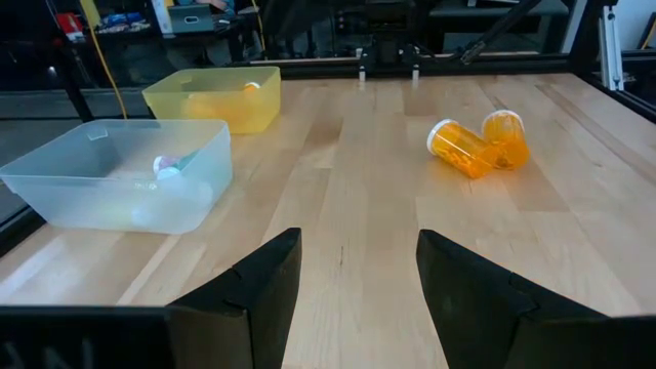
true distance the spot at x=39, y=79 to the spot at x=465, y=264:
457 centimeters
measured depth of the spot at x=70, y=43:
203 centimeters
camera-to-spot at x=129, y=67 distance:
292 centimeters
estimated depth of the spot at x=403, y=290:
25 centimeters
the spot at x=70, y=43–the spot at x=129, y=67 distance:
92 centimeters
the spot at x=403, y=290 ↔ the spot at x=484, y=246 distance:
9 centimeters
